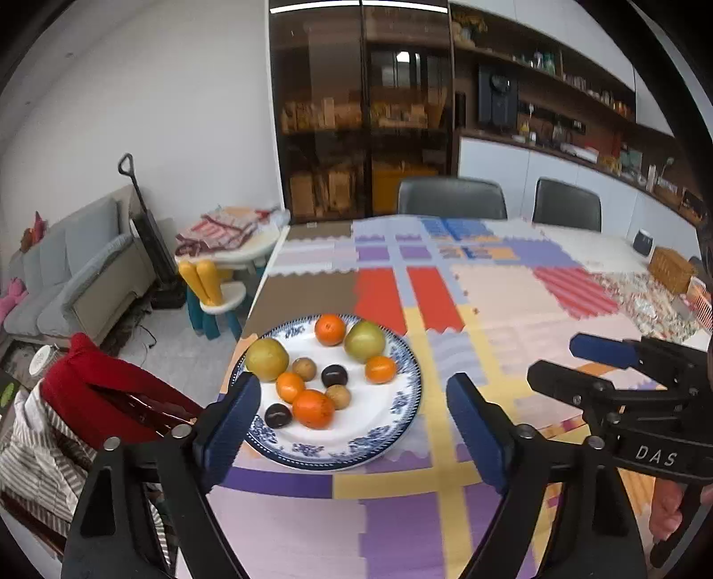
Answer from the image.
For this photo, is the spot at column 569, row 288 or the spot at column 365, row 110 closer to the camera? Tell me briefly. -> The spot at column 569, row 288, by the look of it.
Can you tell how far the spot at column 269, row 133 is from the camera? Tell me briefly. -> Somewhere near 129.6cm.
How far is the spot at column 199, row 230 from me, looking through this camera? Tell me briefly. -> Estimated at 128.0cm.
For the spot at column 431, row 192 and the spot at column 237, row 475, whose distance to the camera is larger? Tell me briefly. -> I think the spot at column 431, row 192.
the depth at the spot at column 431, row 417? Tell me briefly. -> Roughly 26.2cm.
